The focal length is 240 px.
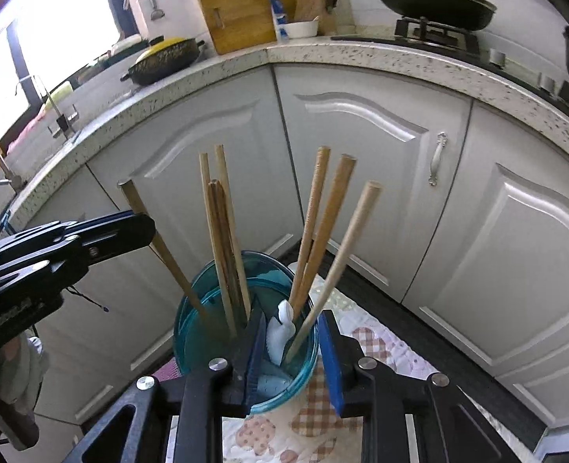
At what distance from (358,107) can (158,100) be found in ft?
1.231

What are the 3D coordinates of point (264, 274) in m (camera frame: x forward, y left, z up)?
(0.198, 0.017, -0.036)

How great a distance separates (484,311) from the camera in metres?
0.407

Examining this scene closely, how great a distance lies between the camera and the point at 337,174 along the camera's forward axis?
0.373ft

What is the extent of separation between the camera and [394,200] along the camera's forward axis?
1.607 feet

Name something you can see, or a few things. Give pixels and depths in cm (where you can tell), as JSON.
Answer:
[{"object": "white spoon", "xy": [281, 327]}, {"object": "teal glass cup", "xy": [191, 331]}, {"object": "patterned quilted cloth", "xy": [316, 417], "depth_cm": 20.5}]

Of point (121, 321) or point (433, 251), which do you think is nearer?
point (433, 251)

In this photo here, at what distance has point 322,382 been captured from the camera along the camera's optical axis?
0.233 m

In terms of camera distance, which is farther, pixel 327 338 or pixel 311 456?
pixel 311 456

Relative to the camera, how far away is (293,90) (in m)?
0.507

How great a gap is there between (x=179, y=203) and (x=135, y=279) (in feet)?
0.756

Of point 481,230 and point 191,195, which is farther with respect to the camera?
point 191,195

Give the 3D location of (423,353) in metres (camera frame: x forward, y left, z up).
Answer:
(0.602, -0.442, -0.375)

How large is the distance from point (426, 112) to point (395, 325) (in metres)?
0.645

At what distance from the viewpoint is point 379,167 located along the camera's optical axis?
1.528 ft

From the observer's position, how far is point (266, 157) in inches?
25.61

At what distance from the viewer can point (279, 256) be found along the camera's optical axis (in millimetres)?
927

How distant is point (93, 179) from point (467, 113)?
0.651 meters
